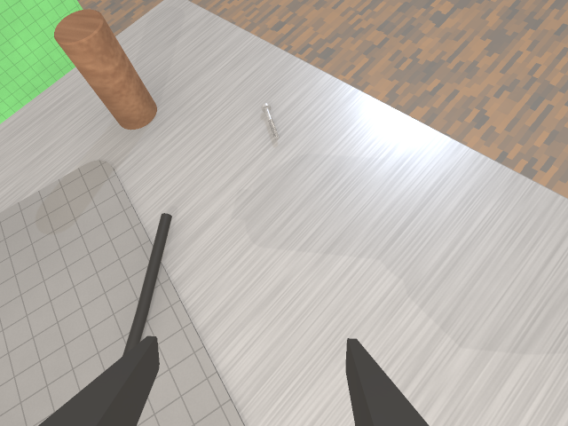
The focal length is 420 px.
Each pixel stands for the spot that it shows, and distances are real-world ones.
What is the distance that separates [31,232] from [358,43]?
1198 millimetres

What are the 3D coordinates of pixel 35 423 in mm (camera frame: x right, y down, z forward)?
(-114, 97, 190)

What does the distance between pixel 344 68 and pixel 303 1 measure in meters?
0.352

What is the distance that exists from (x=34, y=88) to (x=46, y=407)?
21.67 inches

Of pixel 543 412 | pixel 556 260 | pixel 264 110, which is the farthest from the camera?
pixel 264 110

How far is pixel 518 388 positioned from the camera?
0.170 m

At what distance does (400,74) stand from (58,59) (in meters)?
0.886

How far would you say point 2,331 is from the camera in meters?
0.215

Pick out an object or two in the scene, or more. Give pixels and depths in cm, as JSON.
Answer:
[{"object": "bolt", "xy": [266, 110], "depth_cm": 25.6}, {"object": "cylinder", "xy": [106, 67], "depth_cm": 22.7}]

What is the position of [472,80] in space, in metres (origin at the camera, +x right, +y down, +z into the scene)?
(0.510, -0.359, 1.123)

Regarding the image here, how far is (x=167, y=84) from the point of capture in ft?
0.939

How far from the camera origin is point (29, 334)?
8.33 inches

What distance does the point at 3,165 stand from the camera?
0.274 m

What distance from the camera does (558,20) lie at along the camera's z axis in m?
1.176

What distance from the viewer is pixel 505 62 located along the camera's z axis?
1.135 metres

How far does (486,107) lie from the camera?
42.28 inches

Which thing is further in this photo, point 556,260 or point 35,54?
point 35,54

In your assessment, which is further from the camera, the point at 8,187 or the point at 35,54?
the point at 35,54
